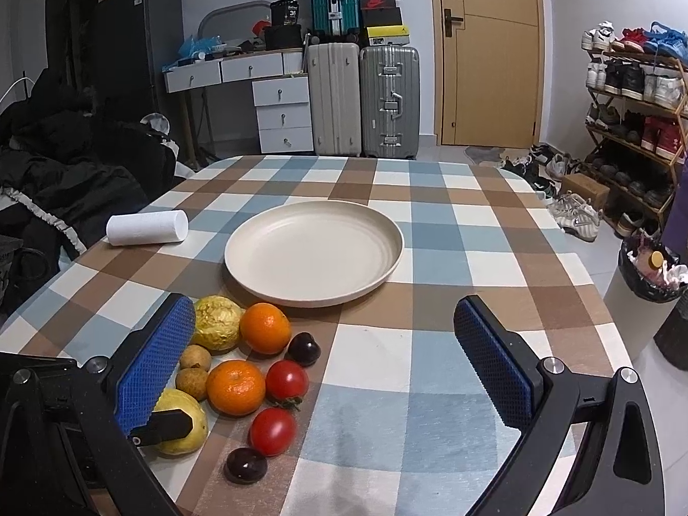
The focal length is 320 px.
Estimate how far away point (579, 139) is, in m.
1.63
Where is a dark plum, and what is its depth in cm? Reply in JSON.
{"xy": [246, 466], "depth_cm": 13.5}
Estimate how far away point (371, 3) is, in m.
1.61
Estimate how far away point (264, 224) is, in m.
0.41
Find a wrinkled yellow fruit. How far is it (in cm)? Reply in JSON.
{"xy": [217, 313], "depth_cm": 22.8}
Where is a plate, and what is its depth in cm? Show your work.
Location: (314, 253)
Endpoints: (224, 253), (401, 253)
Apparent size = 401 - 224 = 177 px
Physical size: about 19.4 cm
Distance from the camera = focal length * physical size / apparent size = 320 * 19.4 / 177 = 35.1 cm
